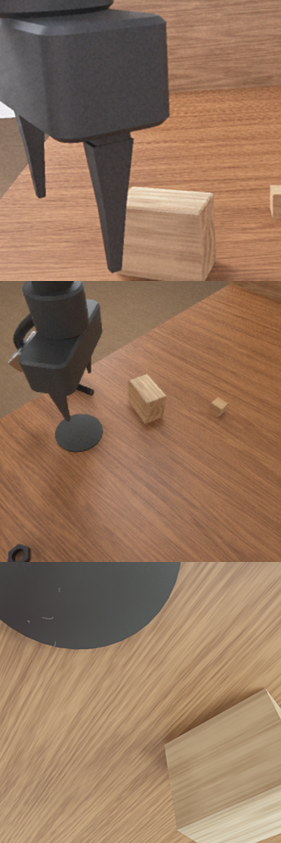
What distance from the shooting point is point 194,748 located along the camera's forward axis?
8.50 inches

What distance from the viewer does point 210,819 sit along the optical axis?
0.599 ft

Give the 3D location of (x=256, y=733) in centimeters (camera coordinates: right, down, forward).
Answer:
(6.4, 1.7, 19.3)

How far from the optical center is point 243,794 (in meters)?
0.177

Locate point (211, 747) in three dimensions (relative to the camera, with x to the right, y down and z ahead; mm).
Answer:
(42, 27, 208)

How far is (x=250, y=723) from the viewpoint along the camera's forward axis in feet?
0.653

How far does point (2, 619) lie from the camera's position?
0.538 feet

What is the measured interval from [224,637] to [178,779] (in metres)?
0.087

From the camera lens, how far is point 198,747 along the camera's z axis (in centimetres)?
21.4

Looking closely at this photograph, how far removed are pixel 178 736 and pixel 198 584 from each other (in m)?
0.105

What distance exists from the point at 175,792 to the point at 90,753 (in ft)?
0.219

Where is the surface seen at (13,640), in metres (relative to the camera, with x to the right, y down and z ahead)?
(-0.064, -0.031, 0.176)

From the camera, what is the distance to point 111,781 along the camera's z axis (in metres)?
0.263

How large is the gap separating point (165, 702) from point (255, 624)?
6.8 cm

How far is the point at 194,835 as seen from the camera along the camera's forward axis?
0.194 m

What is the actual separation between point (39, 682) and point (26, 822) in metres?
0.154

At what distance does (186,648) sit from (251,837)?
4.48 inches

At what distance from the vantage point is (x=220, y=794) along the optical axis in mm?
185
